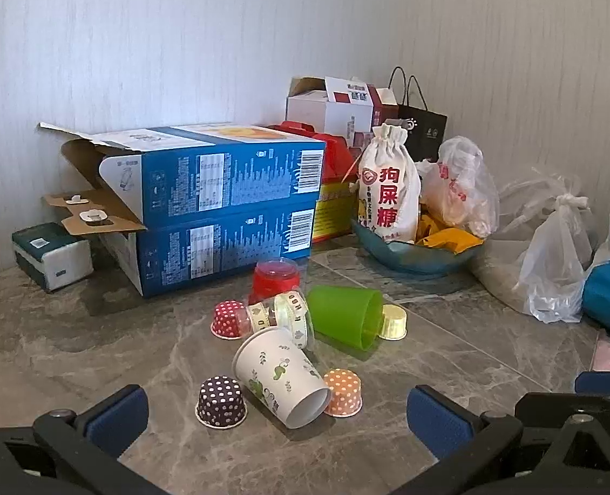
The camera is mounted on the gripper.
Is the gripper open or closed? It is open.
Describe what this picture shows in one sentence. Several colourful and patterned cups sit on a grey marble-look surface in front of a robot gripper, with blue boxes, a bowl and plastic bags behind them.
Find the depth of the white paper cup at [279, 377]. Tell me briefly. Somewhere near 339 mm.
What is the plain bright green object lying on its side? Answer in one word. Cup
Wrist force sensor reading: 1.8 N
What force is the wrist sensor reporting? The wrist sensor is reporting a force of 1.8 N.
